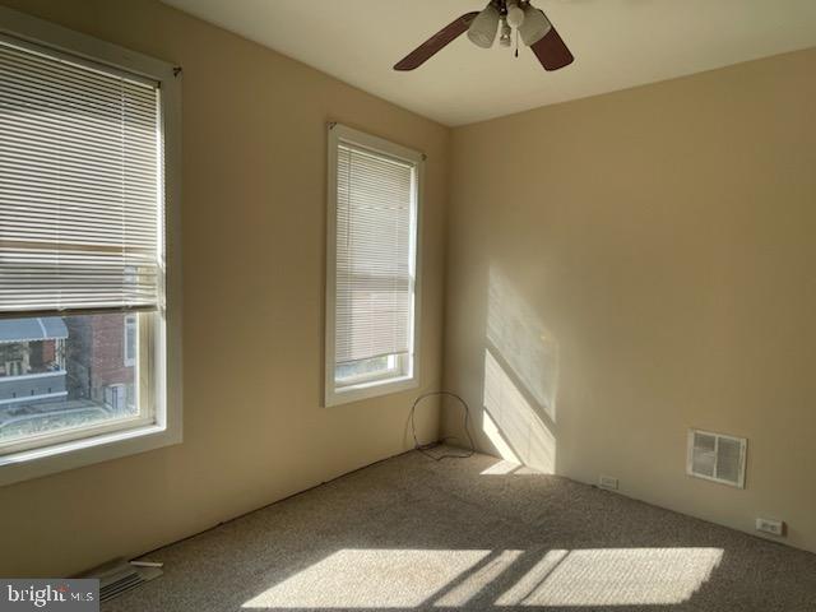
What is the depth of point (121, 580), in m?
2.21
